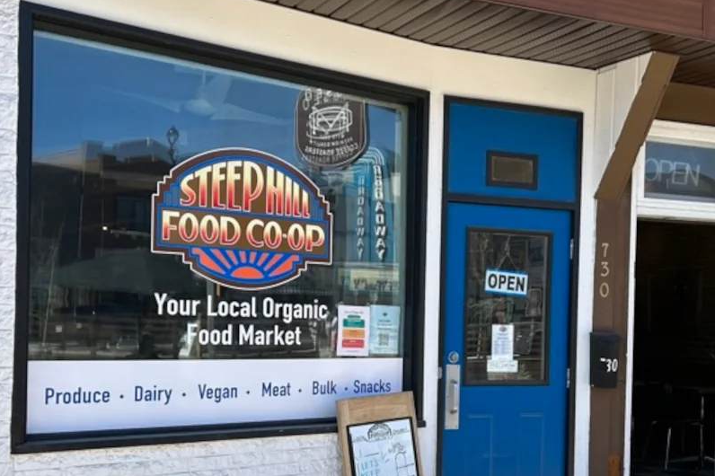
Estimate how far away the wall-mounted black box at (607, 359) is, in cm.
612.9
